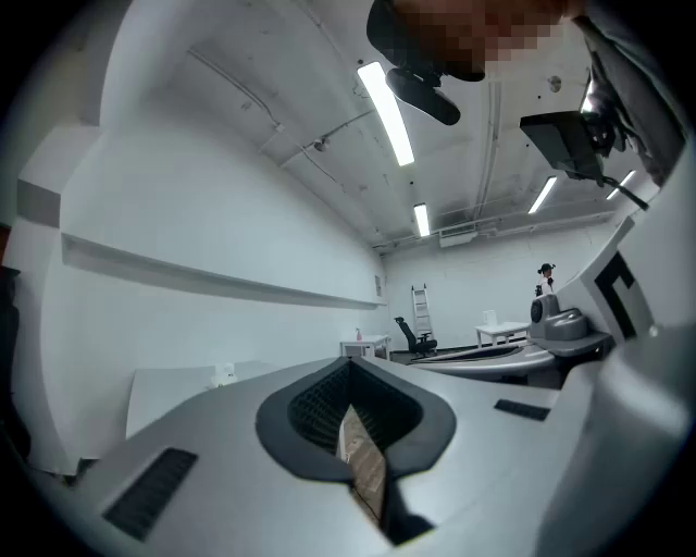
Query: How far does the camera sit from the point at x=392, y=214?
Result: 3.49 m
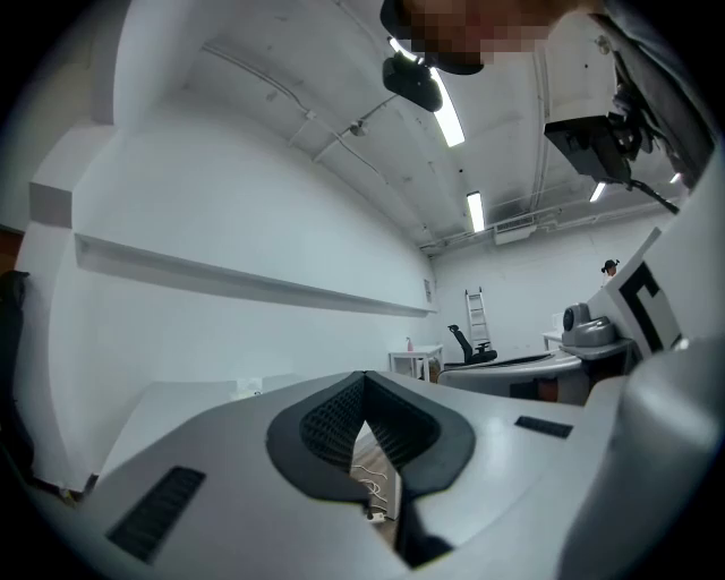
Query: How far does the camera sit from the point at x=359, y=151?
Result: 1.92 m
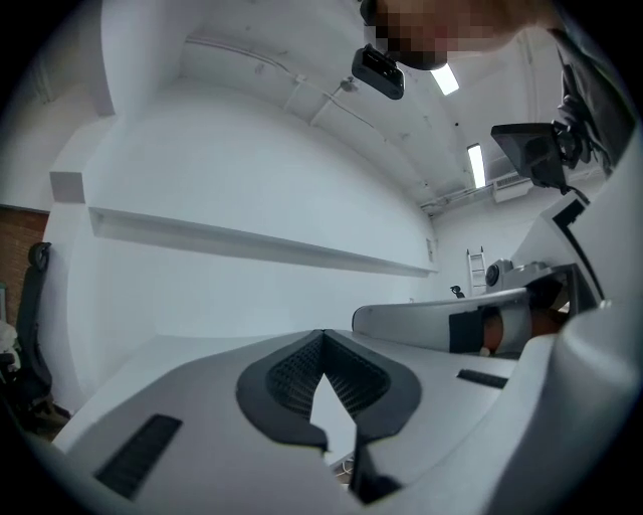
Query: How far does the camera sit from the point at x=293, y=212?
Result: 1.24 m
